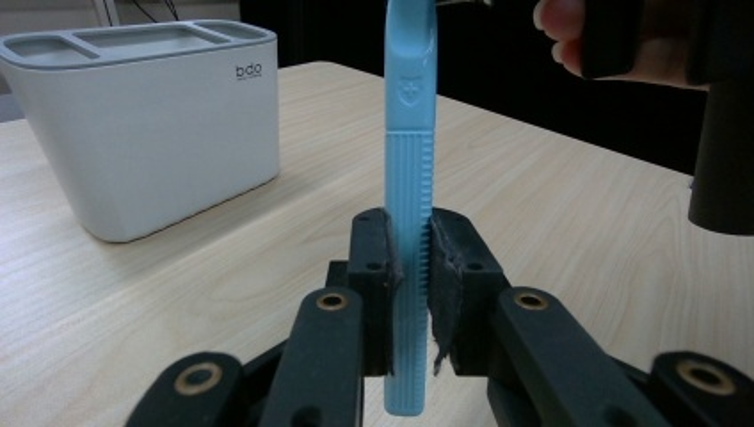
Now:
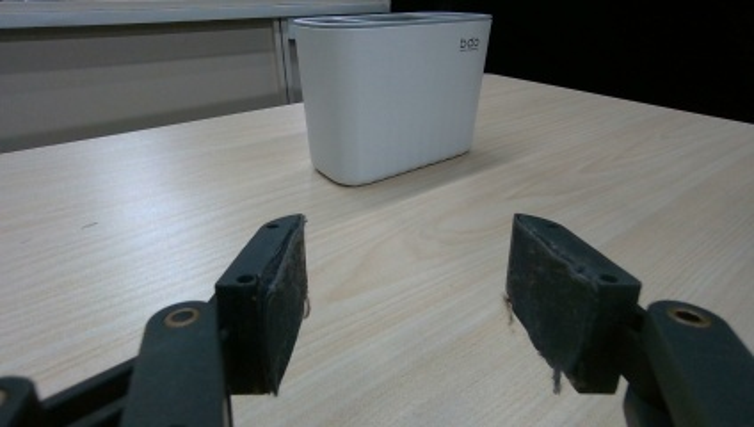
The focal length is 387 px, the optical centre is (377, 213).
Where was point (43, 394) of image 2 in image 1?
out of view
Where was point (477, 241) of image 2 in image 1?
[253, 310]
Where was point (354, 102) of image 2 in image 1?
[94, 155]
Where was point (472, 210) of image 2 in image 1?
[259, 264]
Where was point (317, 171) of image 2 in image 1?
[79, 223]
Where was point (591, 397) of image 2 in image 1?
out of view
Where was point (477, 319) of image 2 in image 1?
out of view
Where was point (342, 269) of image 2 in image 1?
[71, 384]
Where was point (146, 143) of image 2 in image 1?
out of view
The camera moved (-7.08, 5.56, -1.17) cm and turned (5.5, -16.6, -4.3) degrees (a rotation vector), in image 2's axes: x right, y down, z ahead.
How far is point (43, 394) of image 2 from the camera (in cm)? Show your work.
In image 1: out of view, so can't triangulate
Depth ~ 13.4 cm
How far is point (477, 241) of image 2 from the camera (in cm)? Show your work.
In image 1: (253, 310)
Lens distortion: small
With the camera's turn undone = (253, 310) rotated by (-5.5, 16.6, 4.3) degrees = (359, 339)
Disparity in x = 359 - 477 = -118 px
Pixels from centre = 359 - 377 = -18 px
Depth = (focal length * move right - pixels from centre * move ahead) / disparity = (387 * (-7.08) - (-18) * (-1.17)) / (-118) = (-2739.96 - 21.06) / (-118) = -2761.02 / (-118) = 23.4 cm
